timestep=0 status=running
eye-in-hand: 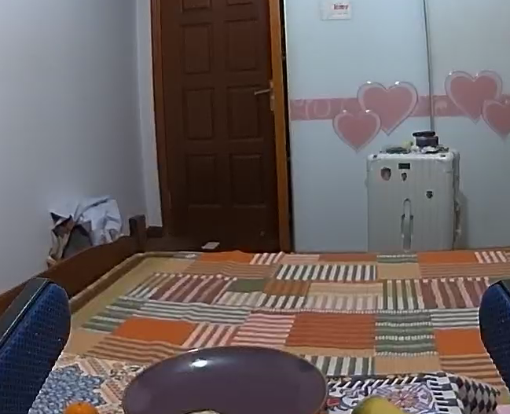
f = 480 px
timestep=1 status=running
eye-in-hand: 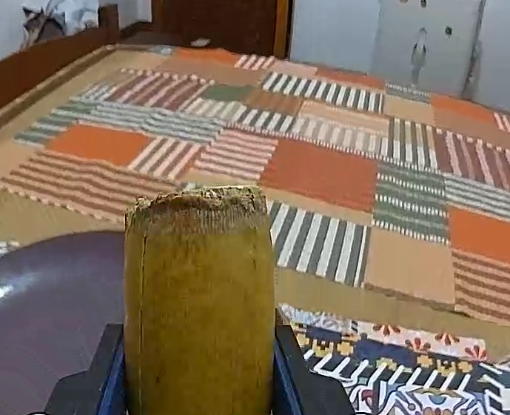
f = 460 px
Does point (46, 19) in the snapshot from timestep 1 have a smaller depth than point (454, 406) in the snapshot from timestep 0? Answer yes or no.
no
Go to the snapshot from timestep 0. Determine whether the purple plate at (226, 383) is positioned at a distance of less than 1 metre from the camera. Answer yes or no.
yes
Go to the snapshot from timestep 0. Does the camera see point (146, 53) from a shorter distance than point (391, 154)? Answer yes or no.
no
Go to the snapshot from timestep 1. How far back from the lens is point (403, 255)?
0.6 metres
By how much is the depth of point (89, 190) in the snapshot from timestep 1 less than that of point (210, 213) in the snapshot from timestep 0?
2.4 metres
